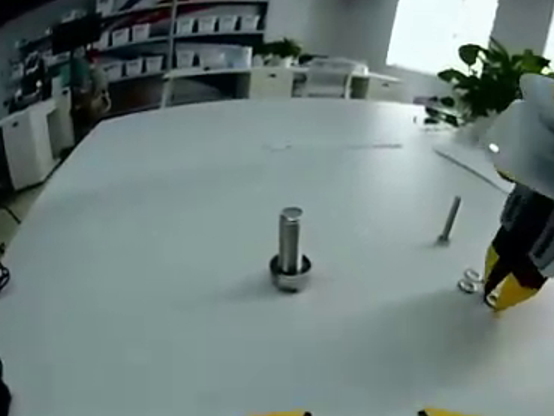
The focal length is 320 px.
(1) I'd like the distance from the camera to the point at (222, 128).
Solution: 0.73 m
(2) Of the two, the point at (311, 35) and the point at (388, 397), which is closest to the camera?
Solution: the point at (388, 397)
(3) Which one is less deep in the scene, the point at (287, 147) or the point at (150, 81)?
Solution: the point at (287, 147)
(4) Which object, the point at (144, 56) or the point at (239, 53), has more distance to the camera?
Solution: the point at (144, 56)
